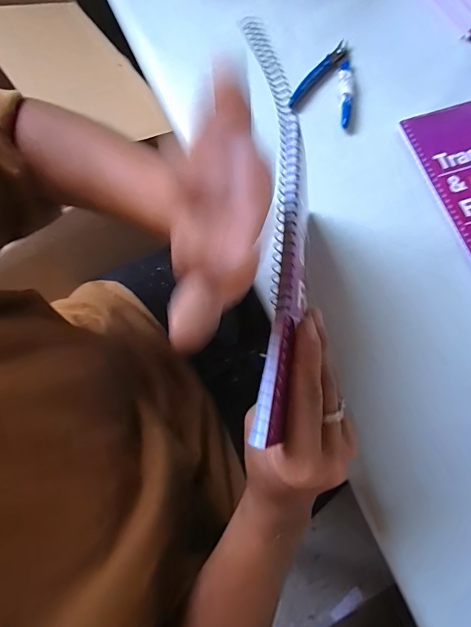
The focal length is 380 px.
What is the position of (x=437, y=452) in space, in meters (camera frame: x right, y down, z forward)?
(0.166, 0.103, 0.325)

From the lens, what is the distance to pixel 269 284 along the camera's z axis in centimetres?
21.2

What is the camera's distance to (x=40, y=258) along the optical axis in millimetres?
538

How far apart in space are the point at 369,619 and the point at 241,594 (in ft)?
2.88

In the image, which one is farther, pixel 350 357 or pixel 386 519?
pixel 350 357

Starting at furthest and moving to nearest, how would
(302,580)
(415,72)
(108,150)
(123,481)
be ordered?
1. (302,580)
2. (415,72)
3. (123,481)
4. (108,150)

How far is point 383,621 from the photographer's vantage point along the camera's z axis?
0.95 meters

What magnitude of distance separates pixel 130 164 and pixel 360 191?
233 mm

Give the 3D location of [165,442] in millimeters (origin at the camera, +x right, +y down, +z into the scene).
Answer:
(-56, 100, 369)

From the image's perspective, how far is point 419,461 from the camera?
0.33 meters

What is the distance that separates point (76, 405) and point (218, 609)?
0.531 feet

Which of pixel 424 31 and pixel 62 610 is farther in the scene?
pixel 424 31

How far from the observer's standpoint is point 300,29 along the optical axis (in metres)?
0.41

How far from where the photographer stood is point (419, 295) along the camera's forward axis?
0.35m

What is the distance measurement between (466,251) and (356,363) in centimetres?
15.2

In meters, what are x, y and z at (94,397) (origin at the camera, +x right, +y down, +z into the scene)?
(-0.099, 0.052, 0.309)

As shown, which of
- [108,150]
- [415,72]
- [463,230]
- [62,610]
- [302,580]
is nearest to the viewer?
[62,610]

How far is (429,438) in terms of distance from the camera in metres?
0.33

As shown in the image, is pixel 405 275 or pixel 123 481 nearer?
pixel 123 481

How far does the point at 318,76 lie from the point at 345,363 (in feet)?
1.05

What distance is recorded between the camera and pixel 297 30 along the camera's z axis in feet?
1.32

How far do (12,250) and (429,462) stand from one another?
1.751 feet

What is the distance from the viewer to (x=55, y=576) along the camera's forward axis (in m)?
0.24
